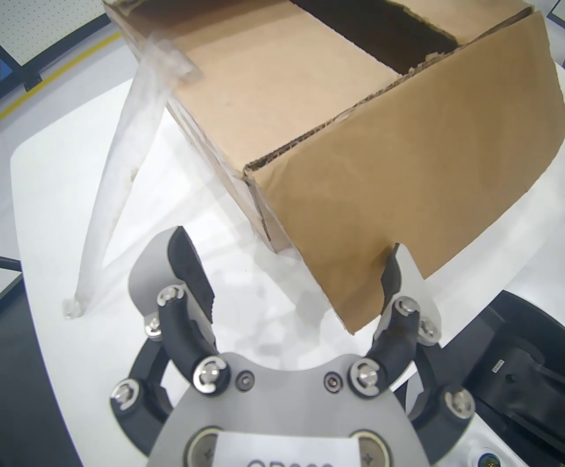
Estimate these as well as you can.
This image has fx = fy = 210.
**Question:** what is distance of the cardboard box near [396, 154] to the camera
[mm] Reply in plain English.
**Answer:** 117 mm from the camera.

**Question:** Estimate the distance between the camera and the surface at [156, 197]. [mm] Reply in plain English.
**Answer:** Looks like 283 mm.

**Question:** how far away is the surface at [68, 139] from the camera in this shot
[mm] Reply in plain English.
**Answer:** Approximately 324 mm.

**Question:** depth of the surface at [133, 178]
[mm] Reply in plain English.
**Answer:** Around 153 mm.

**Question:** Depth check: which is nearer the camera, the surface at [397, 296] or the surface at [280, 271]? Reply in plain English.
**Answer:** The surface at [397, 296], it seems.

